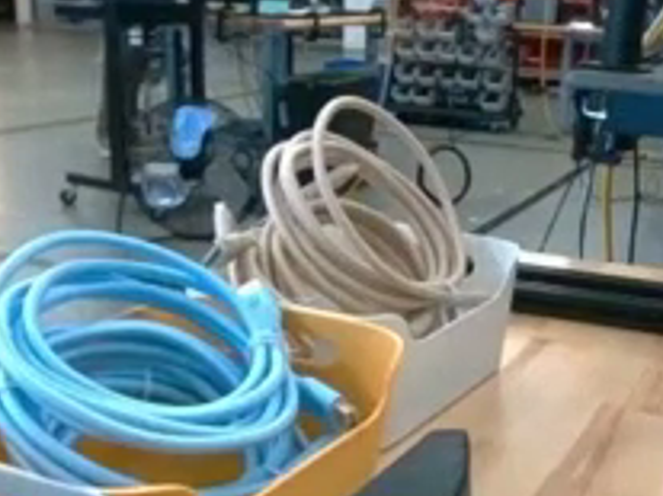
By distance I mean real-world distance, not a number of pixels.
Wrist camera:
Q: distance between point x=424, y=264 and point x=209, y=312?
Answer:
Going straight from point x=424, y=264 to point x=209, y=312 covers 5.4 in.
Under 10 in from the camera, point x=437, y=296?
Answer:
nope
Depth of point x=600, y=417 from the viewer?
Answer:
From where the picture was taken, point x=600, y=417 is about 20.2 in away.
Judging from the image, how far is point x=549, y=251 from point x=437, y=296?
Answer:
Taking depth into account, point x=549, y=251 and point x=437, y=296 are 10.7 in apart.
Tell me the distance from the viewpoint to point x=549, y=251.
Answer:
From the viewpoint of this photo, point x=549, y=251 is 30.8 in away.
